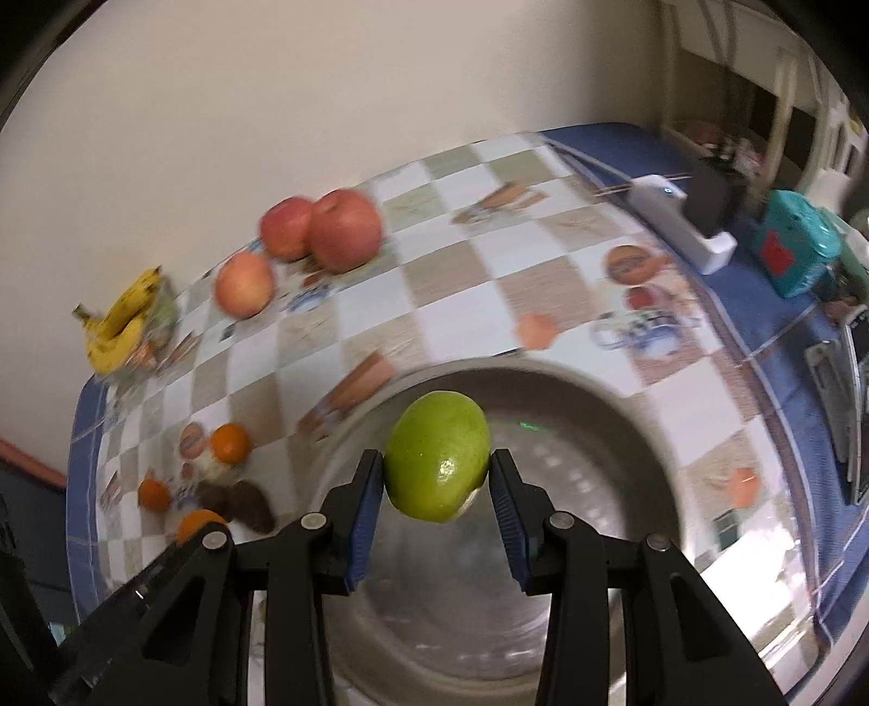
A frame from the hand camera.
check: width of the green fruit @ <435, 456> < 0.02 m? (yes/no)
no

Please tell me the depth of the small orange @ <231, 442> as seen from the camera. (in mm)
roughly 227 mm

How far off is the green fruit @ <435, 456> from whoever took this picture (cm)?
roughly 10.5 cm

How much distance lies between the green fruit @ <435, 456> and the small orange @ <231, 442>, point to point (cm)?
roughly 20.4 cm

